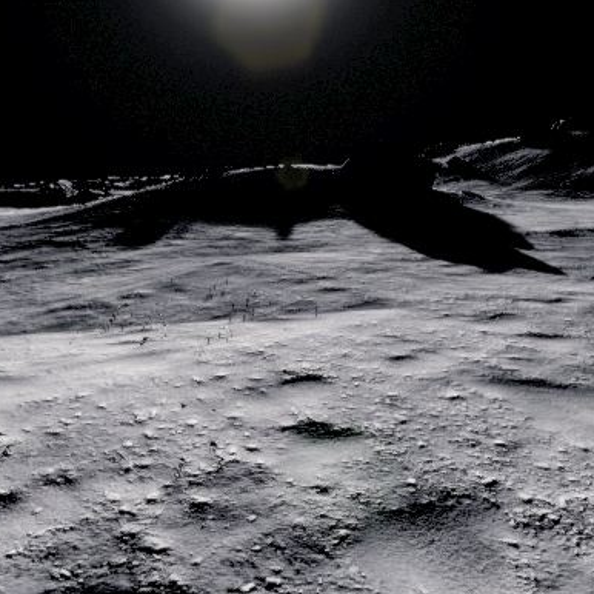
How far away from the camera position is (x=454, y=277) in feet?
35.7

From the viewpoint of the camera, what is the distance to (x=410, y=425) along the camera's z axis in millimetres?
4313

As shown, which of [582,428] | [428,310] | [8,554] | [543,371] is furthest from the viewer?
[428,310]

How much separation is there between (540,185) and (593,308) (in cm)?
5820

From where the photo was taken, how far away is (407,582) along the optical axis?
274 centimetres

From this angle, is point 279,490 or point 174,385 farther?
point 174,385

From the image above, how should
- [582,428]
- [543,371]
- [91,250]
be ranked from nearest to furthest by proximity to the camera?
[582,428] < [543,371] < [91,250]

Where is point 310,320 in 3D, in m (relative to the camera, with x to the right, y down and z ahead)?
(0.22, 0.34, 7.91)

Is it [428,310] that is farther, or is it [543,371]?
[428,310]

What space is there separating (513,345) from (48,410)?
5317 millimetres

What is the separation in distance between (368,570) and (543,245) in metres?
14.1

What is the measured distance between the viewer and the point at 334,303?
357 inches

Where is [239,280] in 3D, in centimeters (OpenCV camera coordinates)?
(-129, -41, 1119)

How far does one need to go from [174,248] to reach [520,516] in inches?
613

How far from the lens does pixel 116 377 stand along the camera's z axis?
5241 millimetres

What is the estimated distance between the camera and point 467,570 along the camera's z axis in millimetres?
2819

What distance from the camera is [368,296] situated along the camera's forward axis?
30.4 ft

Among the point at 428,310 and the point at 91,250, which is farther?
the point at 91,250

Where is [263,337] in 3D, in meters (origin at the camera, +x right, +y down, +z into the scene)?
(-0.44, 0.52, 6.78)

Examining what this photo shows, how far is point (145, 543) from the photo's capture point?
2.98 m

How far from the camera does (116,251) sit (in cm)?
1787

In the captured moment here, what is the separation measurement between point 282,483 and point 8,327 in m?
8.34

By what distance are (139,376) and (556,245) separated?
1337 cm
